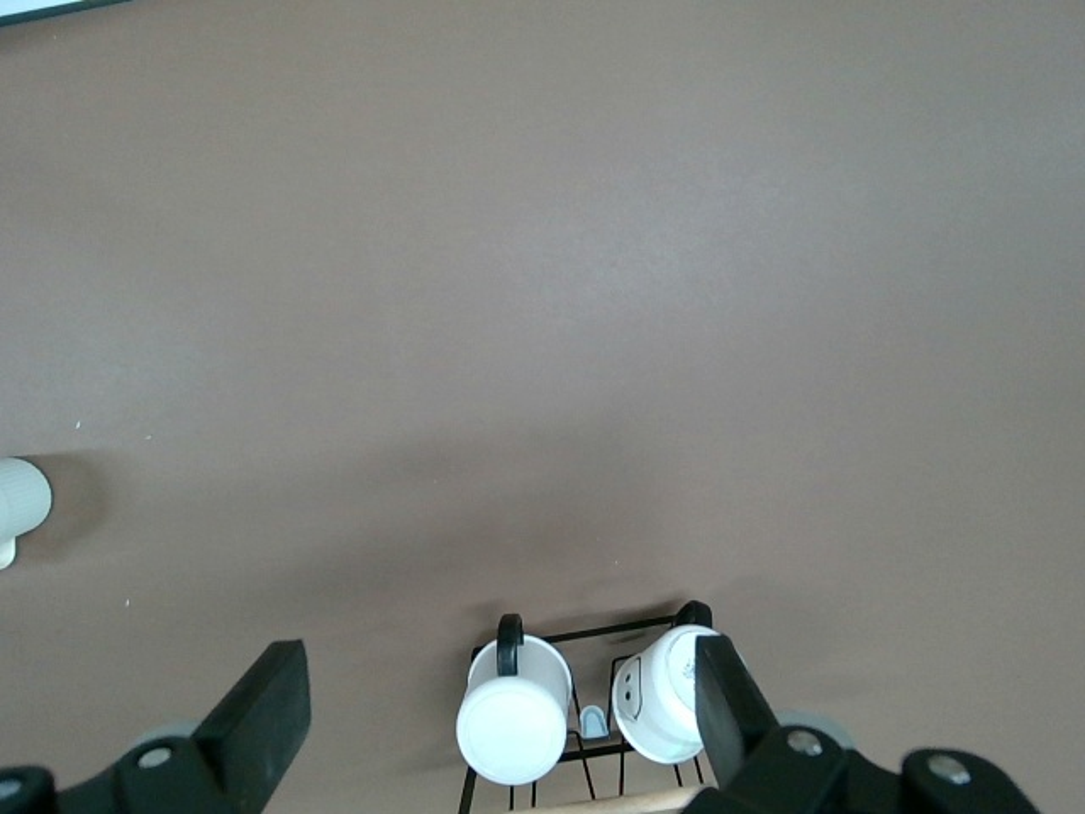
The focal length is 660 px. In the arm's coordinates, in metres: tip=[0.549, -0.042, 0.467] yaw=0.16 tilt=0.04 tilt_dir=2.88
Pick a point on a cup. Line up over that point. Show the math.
Cup: pixel (653, 694)
Going straight down, the gripper lands at: (549, 423)
Error right in the image ≈ 0.085 m
Error up in the image ≈ -0.202 m
Image right, in the arm's axes = (cos(yaw), sin(yaw)) = (cos(0.16), sin(0.16)) = (0.987, 0.159)
Image up, in the arm's axes = (-sin(yaw), cos(yaw)) = (-0.159, 0.987)
Move = error right * image right + error up * image up = 0.085 * (0.987, 0.159) + (-0.202) * (-0.159, 0.987) = (0.116, -0.186) m
Goal = tip + move = (0.549, -0.042) + (0.116, -0.186) = (0.665, -0.228) m
Distance to move = sqrt(0.116^2 + (-0.186)^2) = 0.219 m
Lined up already (within 0.02 m)? 0.219 >= 0.02, so no
